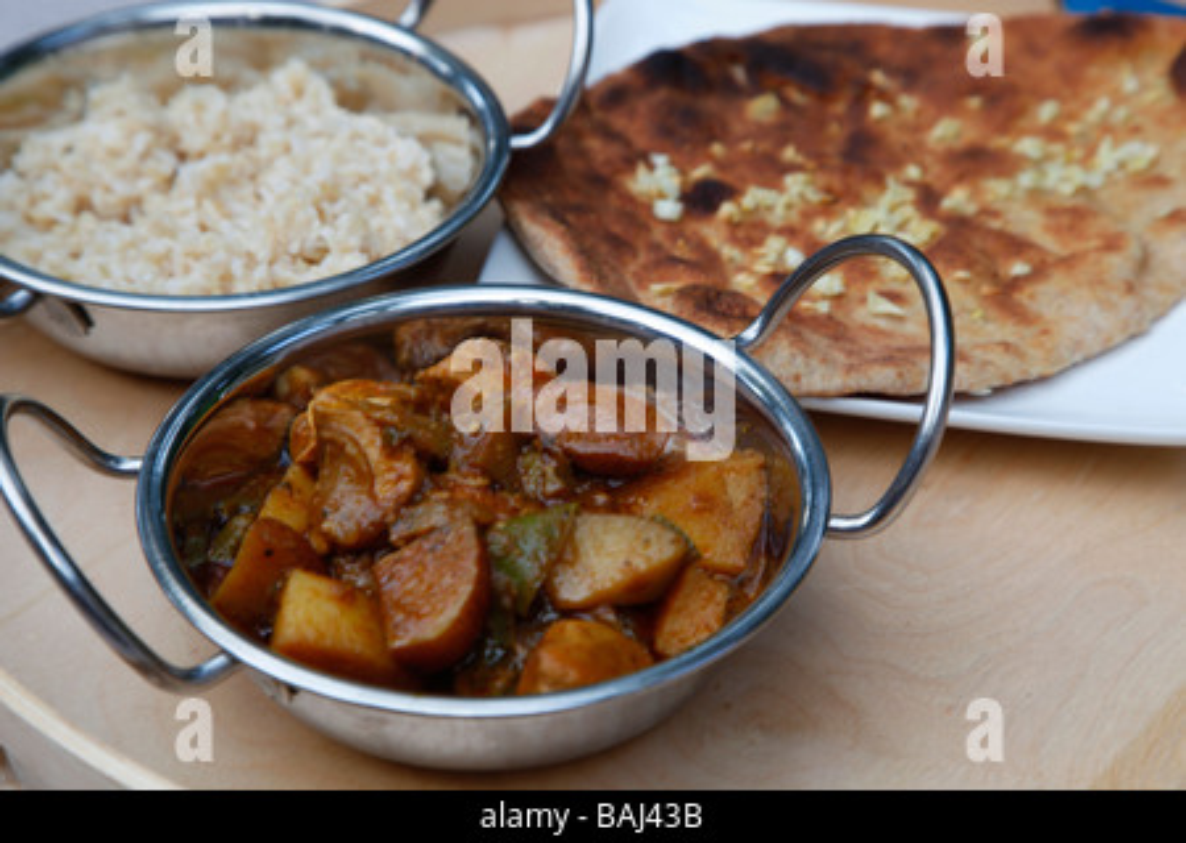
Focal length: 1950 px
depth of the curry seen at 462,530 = 40.8 cm
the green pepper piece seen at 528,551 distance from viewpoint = 41.2 cm
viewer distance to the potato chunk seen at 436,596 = 39.8 cm
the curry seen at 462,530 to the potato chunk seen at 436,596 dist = 1.7 cm
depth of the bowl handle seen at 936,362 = 41.5 cm
